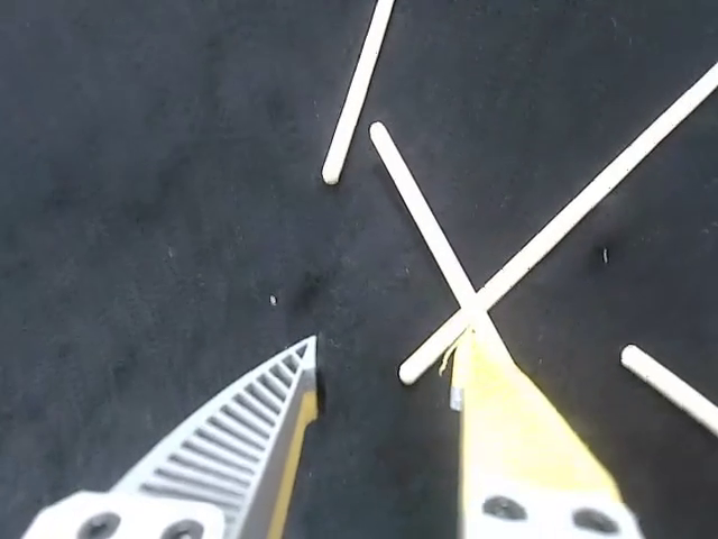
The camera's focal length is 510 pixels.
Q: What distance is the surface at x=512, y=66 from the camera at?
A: around 210 millimetres
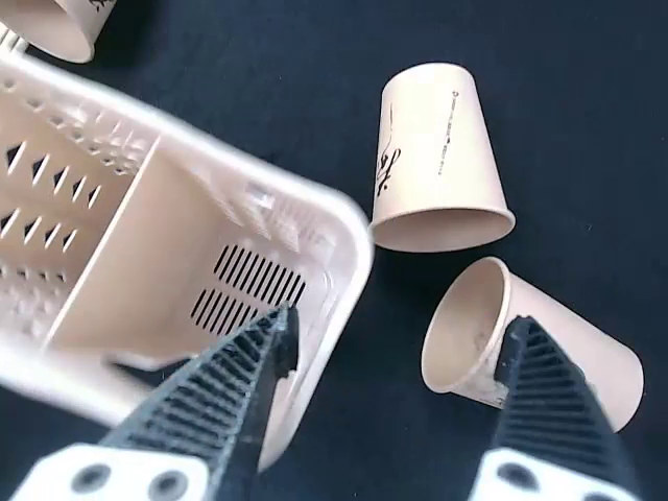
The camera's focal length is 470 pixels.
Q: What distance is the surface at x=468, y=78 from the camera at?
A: around 249 millimetres
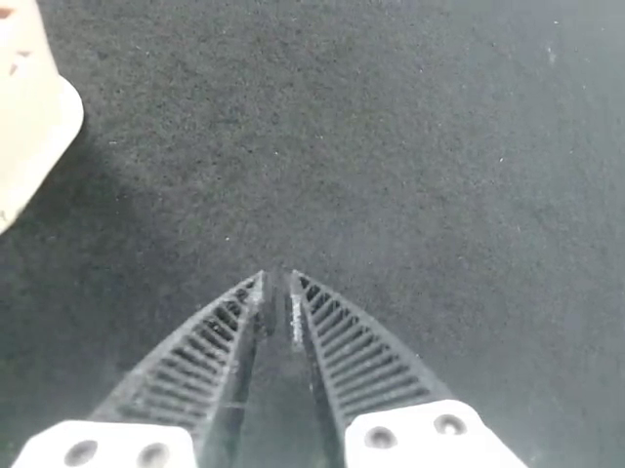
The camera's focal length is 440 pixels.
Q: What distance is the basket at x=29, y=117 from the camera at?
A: around 126 millimetres
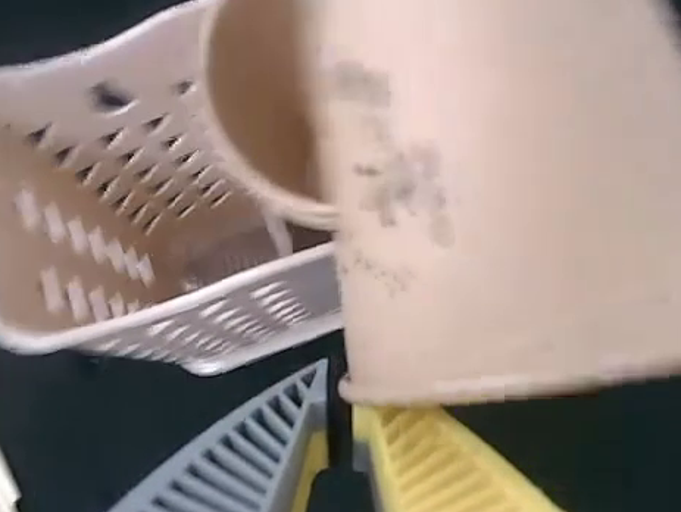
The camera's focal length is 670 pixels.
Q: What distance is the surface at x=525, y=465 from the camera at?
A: around 303 millimetres
